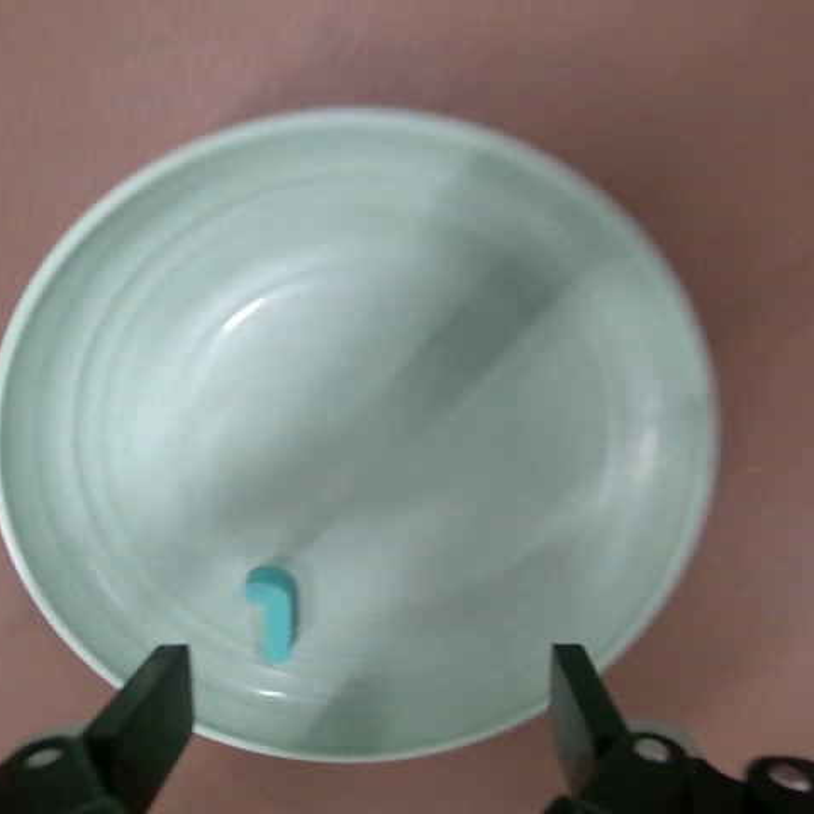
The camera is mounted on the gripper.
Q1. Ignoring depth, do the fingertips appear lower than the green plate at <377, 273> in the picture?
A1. yes

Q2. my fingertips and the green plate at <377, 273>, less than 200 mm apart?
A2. yes

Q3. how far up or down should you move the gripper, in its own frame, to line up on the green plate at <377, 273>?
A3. 99 mm up

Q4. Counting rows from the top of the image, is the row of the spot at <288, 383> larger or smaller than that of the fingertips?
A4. smaller

